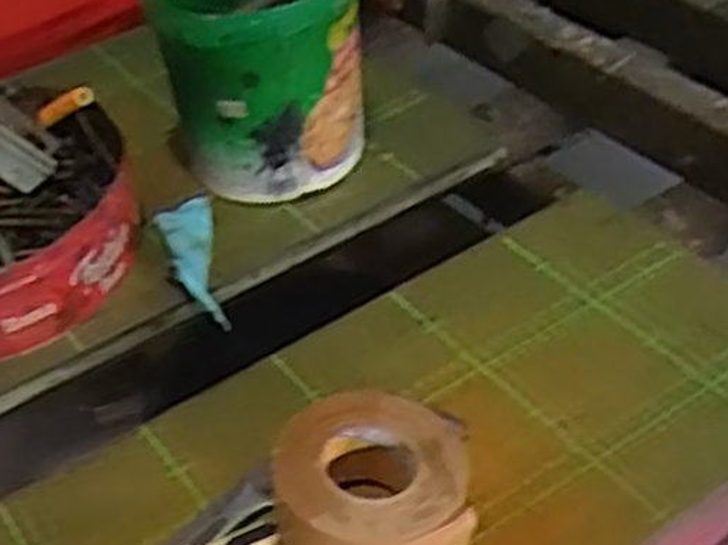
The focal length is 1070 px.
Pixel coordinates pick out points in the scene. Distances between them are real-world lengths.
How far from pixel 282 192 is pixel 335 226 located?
0.051 m

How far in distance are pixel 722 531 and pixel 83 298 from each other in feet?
1.415

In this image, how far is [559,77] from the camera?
2.991ft

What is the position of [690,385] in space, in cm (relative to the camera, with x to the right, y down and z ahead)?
(20.2, 7.1, 67.6)

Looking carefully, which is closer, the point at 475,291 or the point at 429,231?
the point at 475,291

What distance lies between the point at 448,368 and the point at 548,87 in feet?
1.049

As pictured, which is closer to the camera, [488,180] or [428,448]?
[428,448]

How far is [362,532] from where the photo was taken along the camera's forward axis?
55.3 centimetres

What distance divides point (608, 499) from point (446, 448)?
10.7 cm

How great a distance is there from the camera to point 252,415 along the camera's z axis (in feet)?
2.181

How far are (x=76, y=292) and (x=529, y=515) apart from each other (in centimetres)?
33.6

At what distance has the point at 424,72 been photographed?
977mm

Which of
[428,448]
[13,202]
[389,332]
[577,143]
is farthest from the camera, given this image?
[577,143]

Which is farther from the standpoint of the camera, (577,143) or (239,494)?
(577,143)

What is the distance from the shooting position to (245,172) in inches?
32.56

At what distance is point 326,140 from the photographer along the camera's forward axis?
32.53 inches

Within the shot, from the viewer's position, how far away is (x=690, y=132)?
84.4 centimetres

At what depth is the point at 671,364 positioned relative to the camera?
2.261ft

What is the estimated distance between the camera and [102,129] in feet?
2.733

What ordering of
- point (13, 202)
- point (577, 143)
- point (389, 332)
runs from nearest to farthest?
point (389, 332), point (13, 202), point (577, 143)

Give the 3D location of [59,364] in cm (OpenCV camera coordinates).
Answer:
(-21.1, 6.3, 72.7)

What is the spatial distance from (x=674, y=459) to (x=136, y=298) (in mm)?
397

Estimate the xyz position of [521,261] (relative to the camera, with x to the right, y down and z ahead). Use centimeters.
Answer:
(11.2, -0.8, 78.0)
